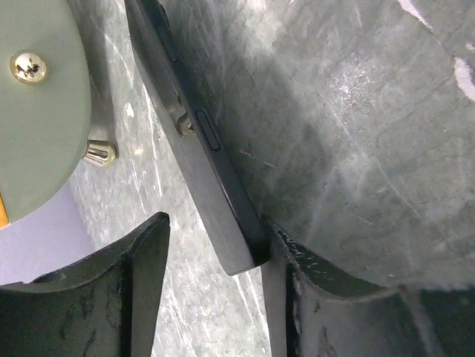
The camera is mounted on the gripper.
The gripper's remaining advance to be level with the black slab phone seen at x=210, y=149 is 0.011 m.
